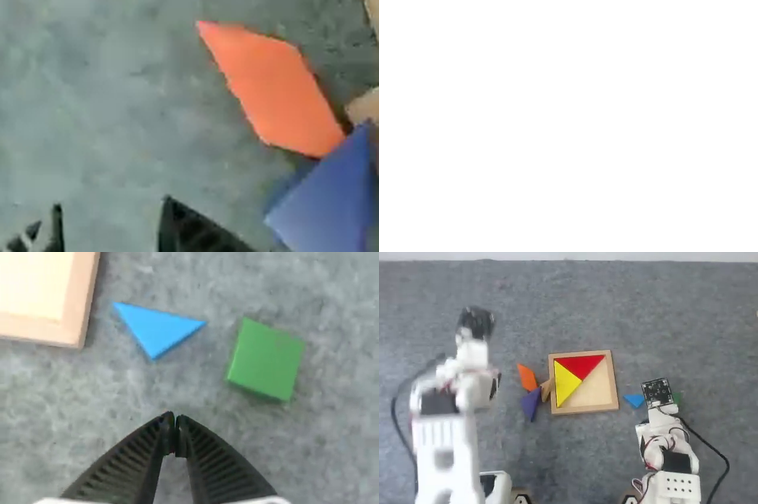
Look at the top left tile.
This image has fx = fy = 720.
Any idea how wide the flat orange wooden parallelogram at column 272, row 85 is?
2.5 centimeters
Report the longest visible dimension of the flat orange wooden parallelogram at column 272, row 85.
5.0 centimeters
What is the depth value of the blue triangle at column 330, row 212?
23.1 centimeters
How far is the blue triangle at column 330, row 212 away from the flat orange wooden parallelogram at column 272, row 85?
4.6 centimeters
